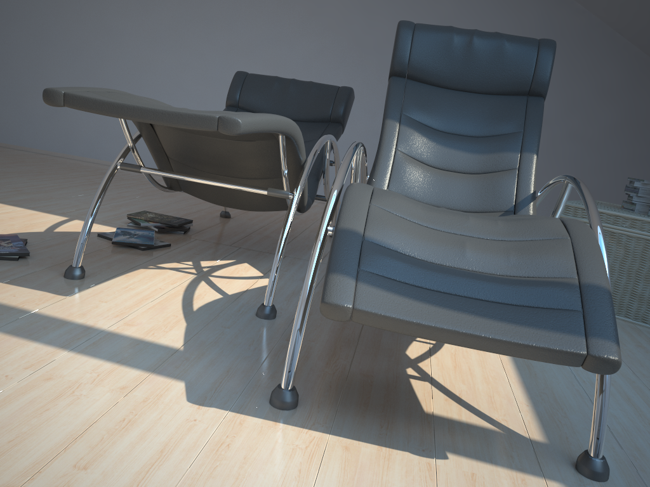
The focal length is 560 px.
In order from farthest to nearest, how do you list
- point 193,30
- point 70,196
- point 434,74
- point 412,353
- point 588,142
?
point 193,30 > point 588,142 > point 70,196 > point 434,74 > point 412,353

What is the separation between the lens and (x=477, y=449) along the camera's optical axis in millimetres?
1367

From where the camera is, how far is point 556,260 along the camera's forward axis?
1.39 meters

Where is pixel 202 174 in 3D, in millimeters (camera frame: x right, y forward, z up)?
(-547, 2507, 307)

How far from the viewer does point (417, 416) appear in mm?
1481

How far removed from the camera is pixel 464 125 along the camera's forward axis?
251 cm

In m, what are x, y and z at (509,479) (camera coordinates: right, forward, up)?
(0.41, 1.26, -0.53)

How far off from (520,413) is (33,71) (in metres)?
5.61

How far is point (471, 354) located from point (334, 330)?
49cm

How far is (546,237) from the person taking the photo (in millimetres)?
1494

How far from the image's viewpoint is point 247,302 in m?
2.16

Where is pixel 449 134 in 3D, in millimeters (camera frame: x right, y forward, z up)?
(551, 2500, 483)

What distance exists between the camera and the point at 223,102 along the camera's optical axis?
5.24m

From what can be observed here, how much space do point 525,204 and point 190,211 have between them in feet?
7.63

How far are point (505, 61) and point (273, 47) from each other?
9.77ft

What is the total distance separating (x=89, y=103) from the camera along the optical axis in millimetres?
1650

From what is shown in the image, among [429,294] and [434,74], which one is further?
[434,74]

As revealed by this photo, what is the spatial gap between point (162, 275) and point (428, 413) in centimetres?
130

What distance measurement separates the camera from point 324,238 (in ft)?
5.12

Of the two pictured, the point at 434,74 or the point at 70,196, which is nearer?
the point at 434,74

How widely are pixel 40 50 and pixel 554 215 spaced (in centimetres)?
523

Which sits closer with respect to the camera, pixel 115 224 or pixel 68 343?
pixel 68 343

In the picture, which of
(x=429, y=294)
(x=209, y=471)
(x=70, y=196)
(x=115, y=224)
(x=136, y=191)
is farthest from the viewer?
(x=136, y=191)
